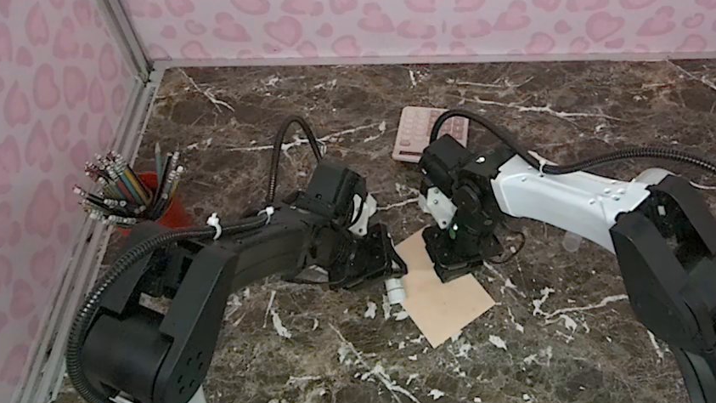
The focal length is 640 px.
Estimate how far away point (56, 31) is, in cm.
100.8
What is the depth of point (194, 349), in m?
0.49
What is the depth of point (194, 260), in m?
0.51
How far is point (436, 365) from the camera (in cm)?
86.5
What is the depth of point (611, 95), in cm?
117.9
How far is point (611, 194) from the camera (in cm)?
60.8
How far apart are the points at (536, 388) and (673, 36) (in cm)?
73.5
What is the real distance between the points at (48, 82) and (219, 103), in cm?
28.3
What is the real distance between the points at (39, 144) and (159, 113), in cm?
22.5
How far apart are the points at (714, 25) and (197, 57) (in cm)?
101.2
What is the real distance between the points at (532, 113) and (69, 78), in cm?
79.1
